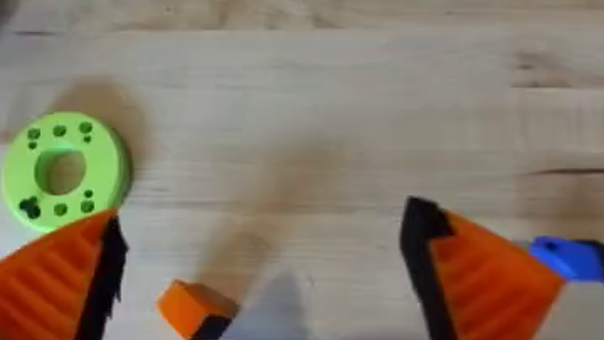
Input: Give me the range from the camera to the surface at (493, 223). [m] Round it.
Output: 0.42
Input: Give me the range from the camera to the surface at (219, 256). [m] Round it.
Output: 0.42
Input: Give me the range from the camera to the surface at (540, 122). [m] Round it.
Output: 0.44
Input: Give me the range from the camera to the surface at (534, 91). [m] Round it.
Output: 0.44
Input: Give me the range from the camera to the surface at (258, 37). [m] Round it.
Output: 0.47
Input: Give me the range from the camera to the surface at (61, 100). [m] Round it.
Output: 0.47
